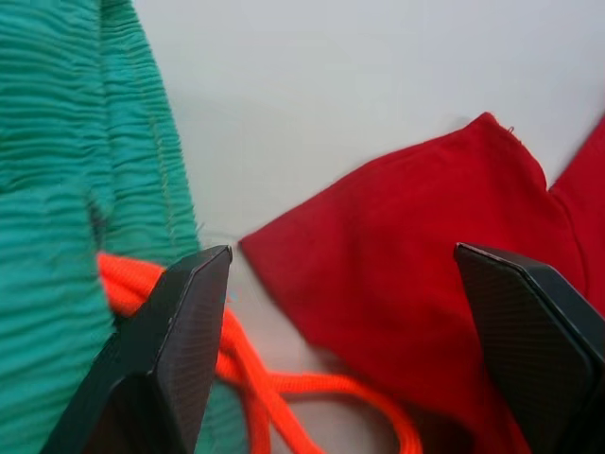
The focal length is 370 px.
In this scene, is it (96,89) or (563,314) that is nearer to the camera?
(563,314)

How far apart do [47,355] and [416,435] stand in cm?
8.3

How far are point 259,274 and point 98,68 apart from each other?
73mm

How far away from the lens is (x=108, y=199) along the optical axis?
0.310 feet

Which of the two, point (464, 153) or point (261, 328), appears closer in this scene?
point (261, 328)

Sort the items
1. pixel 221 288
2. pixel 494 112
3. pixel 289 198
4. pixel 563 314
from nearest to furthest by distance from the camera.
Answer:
pixel 563 314 < pixel 221 288 < pixel 289 198 < pixel 494 112

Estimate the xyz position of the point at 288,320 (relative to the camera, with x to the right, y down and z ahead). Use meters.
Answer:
(-0.004, 0.027, 0.109)

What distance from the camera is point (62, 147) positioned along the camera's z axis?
3.66 inches

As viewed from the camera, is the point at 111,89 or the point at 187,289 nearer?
the point at 187,289

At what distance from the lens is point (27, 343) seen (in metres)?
0.064

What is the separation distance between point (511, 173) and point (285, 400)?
12.3cm

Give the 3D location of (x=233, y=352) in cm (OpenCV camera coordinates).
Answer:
(-1.6, 3.0, 8.9)

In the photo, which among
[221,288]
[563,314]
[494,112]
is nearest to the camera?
[563,314]

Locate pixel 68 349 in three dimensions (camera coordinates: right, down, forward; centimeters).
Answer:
(-4.2, 2.2, 6.7)

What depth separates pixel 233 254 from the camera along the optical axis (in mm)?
115

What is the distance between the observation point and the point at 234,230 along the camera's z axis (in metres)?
0.117

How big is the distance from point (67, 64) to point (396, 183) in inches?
4.23

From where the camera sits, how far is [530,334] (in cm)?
6.8

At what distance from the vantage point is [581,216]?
148mm

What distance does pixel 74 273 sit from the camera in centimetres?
7.2

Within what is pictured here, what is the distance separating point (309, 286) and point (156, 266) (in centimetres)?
4.6

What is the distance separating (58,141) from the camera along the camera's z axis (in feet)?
0.303

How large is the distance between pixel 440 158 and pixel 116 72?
11.7cm
